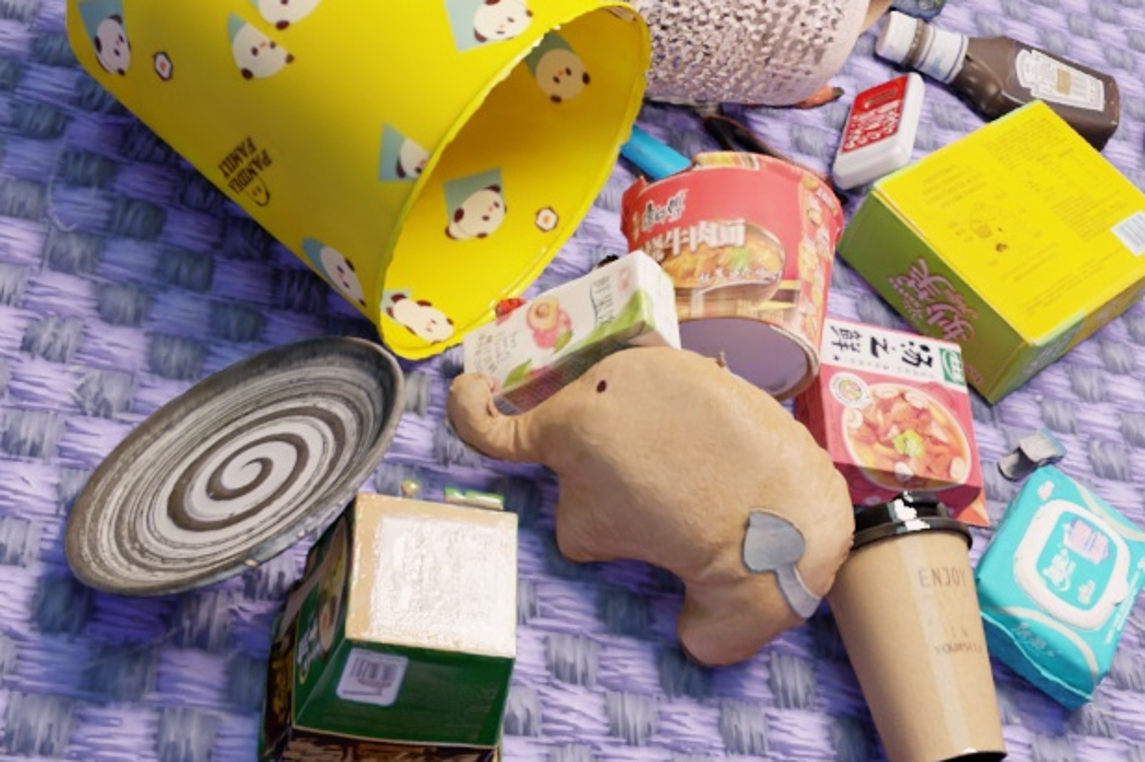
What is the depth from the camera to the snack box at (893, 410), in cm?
105.2
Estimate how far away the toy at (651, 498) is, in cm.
90.8
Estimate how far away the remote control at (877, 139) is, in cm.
120.9
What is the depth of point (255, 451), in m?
0.812
